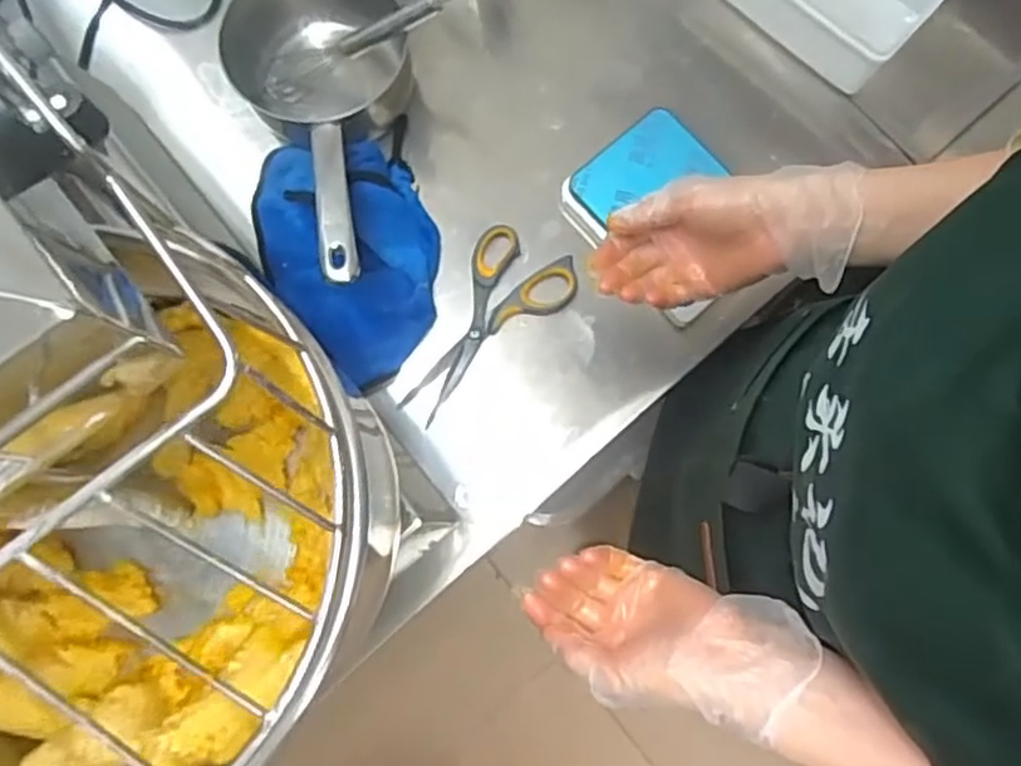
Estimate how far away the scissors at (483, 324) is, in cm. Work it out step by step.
Edges: (517, 235), (424, 426)
True size parallel to the image plane ≈ 19.2 cm
Size in the image = √((517 - 424)² + (426 - 235)²) = 212 px
Focal length ≈ 760 px
Depth = focal length × true size / size in the image = 760 × 19.2 / 212 = 68.8 cm
